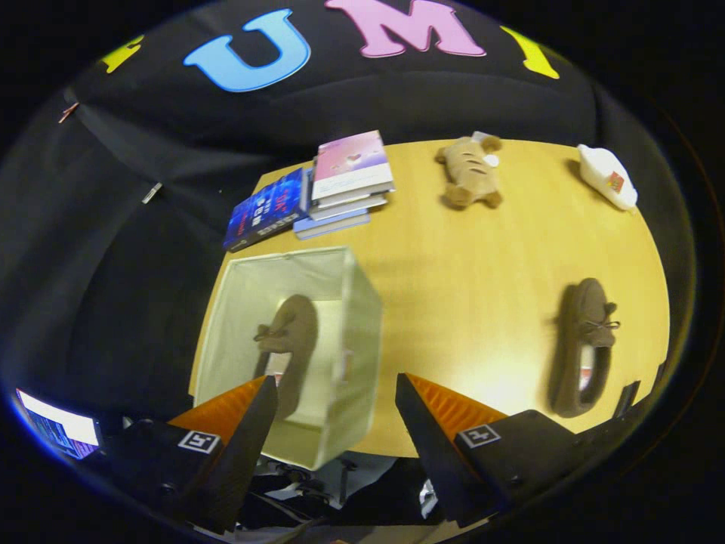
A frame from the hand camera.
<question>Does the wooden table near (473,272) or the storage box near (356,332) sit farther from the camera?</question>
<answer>the wooden table</answer>
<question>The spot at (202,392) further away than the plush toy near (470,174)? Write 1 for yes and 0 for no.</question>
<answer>0</answer>
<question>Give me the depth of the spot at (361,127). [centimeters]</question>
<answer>61.9 cm</answer>
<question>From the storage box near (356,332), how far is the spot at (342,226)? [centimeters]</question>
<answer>31.6 cm</answer>
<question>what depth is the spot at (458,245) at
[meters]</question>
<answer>0.427 m</answer>
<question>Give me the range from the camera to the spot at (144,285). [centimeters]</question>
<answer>60.4 cm</answer>
